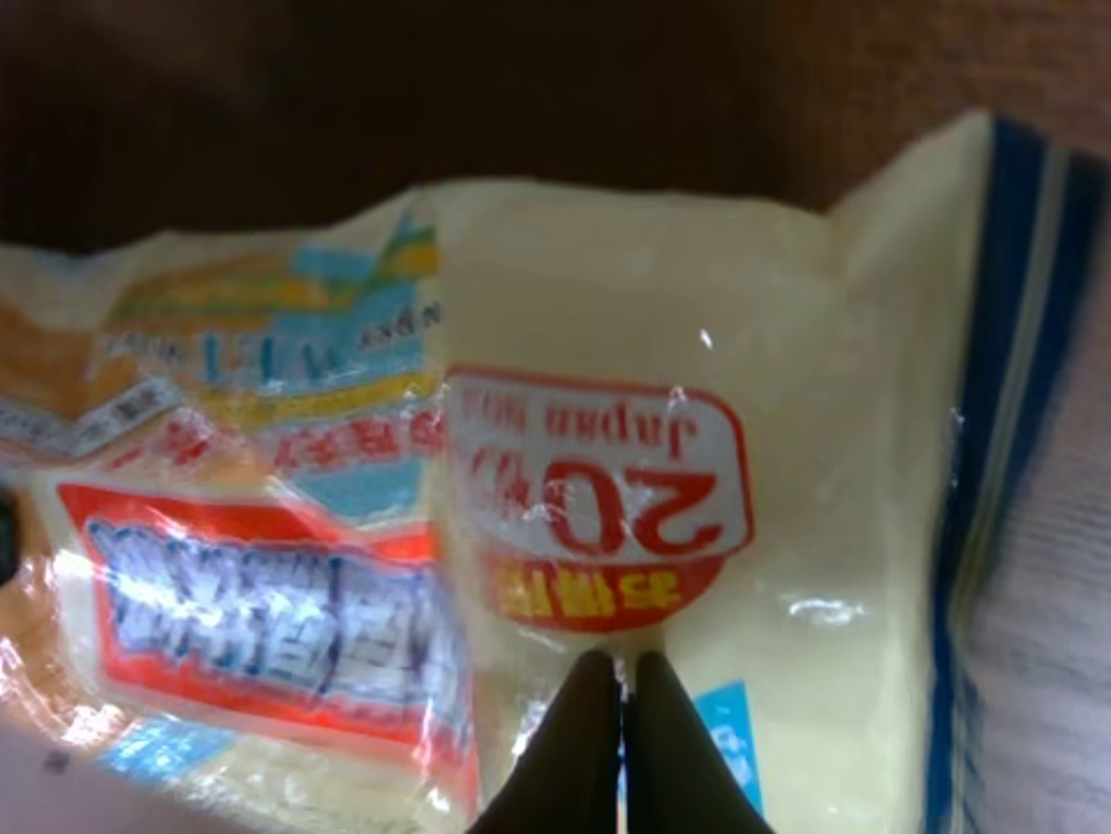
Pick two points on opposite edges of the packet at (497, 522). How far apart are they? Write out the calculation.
True span ~ 17.3 cm
Opposite edges: (18, 575), (1022, 466)
Apparent span = sqrt((1022 - 18)**2 + (575 - 466)**2) = 1010 px
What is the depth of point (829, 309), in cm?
10.7
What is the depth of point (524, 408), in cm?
10.8
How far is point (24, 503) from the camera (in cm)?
13.2
